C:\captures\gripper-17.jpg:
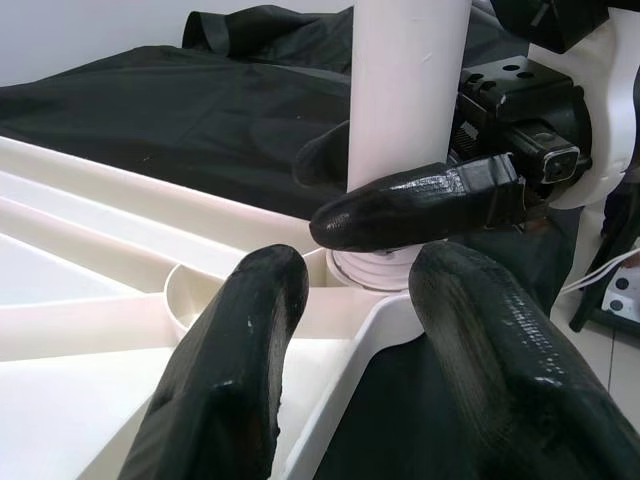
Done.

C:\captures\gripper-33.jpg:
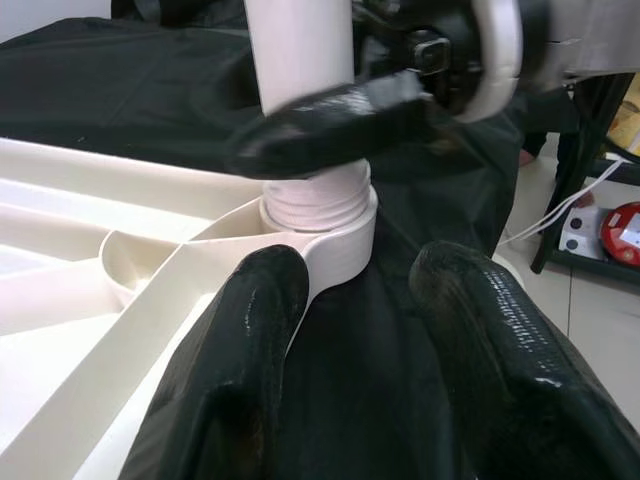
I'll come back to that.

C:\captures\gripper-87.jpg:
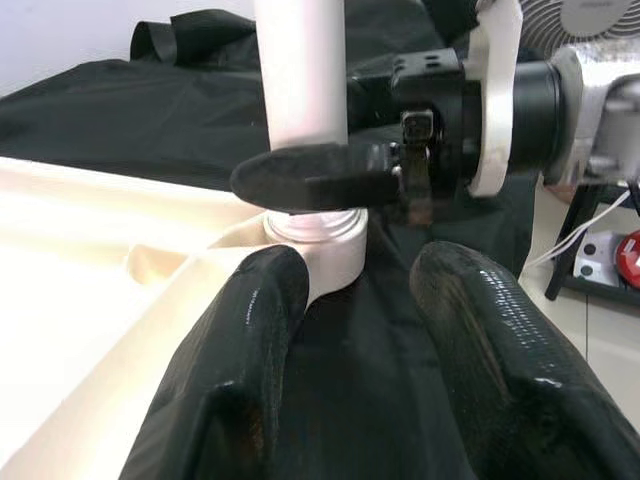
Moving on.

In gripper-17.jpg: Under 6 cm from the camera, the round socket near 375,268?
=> no
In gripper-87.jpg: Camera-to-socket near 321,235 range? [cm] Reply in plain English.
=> The distance from the camera to the socket near 321,235 is 19.0 cm.
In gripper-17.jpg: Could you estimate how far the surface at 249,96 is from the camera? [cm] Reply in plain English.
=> Looking through the camera, the surface at 249,96 is about 43.1 cm away.
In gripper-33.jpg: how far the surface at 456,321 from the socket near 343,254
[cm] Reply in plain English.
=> From the surface at 456,321 to the socket near 343,254 it is 10.5 cm.
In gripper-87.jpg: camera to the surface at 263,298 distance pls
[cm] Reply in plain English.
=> The distance between the lens and the surface at 263,298 is 7.1 cm.
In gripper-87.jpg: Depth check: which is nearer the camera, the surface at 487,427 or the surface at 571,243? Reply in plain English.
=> Comparing the surface at 487,427 with the surface at 571,243, the nearer to the camera is the surface at 487,427.
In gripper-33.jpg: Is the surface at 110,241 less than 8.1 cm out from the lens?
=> no
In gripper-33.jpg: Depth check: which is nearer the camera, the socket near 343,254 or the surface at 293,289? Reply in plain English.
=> When the socket near 343,254 and the surface at 293,289 are compared by distance to the camera, the closer is the surface at 293,289.
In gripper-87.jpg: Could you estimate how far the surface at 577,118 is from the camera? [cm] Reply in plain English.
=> The surface at 577,118 has a depth from the camera of 14.5 cm.
